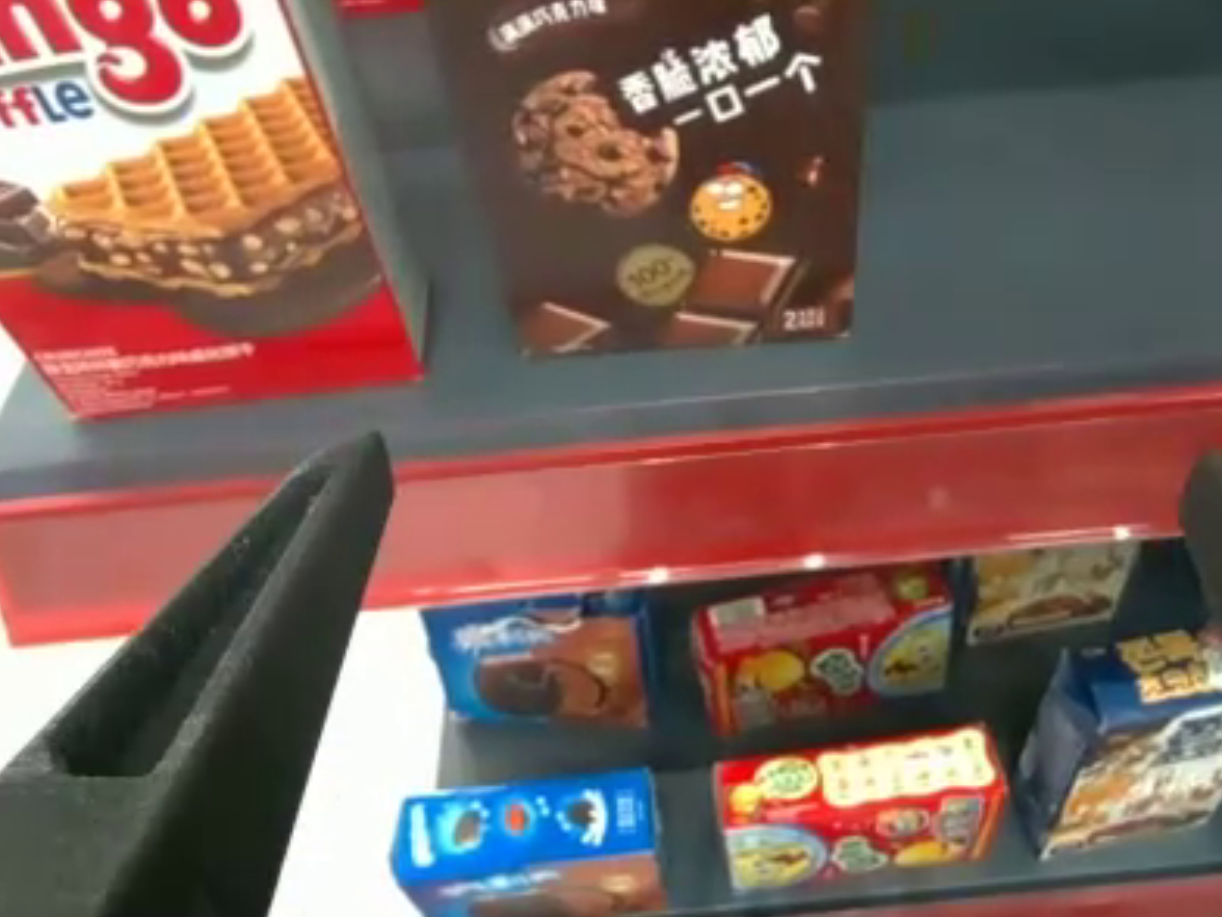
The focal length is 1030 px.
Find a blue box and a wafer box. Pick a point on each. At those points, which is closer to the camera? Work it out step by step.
Blue box: pixel (522, 856), depth ≈ 47.3 cm
Wafer box: pixel (126, 98), depth ≈ 19.0 cm
Compare the depths: 19.0 < 47.3
Answer: wafer box
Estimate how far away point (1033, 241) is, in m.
0.264
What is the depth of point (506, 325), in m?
0.260
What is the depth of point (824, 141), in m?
0.203
